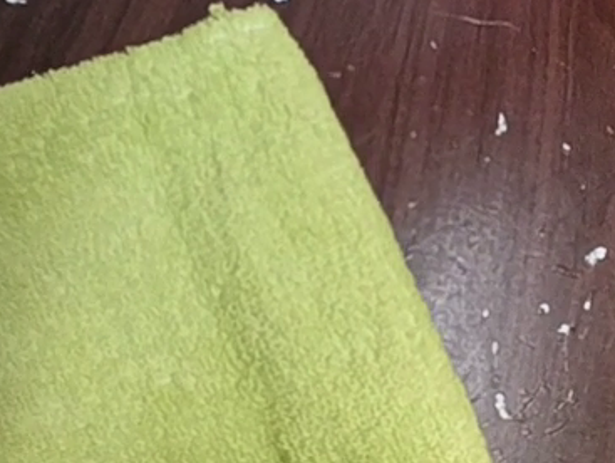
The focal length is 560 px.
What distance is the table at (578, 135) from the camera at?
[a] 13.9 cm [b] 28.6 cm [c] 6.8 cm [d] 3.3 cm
a
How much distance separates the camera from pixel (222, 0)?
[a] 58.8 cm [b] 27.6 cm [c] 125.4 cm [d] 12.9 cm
d
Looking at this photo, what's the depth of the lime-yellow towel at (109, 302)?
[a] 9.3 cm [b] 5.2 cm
a
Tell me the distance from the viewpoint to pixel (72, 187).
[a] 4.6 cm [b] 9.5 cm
b
